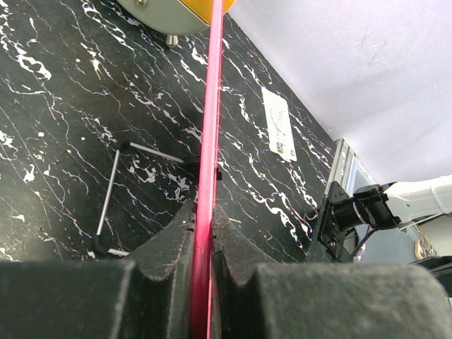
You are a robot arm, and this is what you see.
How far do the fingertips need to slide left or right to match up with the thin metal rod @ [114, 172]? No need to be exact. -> About 12 cm to the left, I think.
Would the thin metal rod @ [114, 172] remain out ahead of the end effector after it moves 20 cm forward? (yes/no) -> no
